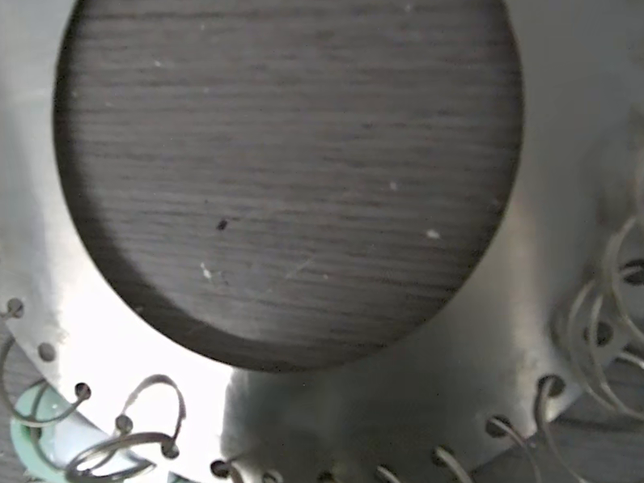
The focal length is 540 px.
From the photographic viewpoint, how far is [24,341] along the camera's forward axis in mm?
113

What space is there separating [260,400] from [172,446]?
23mm

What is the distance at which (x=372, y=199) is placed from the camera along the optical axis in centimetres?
10.6

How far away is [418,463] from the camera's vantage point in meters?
0.111

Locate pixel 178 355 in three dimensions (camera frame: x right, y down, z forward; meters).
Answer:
(-0.031, 0.023, 0.111)

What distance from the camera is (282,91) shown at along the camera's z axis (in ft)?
0.337

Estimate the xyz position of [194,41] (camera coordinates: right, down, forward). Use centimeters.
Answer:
(-2.5, -3.6, 10.2)

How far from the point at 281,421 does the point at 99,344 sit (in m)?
0.042

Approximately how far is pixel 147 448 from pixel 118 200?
5.1 cm

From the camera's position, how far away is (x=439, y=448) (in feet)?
0.357

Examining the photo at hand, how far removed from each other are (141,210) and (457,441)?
76 millimetres

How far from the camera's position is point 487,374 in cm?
10.7

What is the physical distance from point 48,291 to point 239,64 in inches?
2.41

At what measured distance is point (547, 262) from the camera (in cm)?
10.4

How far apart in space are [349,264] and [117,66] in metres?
0.059

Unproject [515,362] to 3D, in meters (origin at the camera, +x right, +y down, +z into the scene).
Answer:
(0.034, 0.021, 0.107)

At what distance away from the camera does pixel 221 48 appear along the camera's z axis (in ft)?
0.335

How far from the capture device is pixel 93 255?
0.113 metres
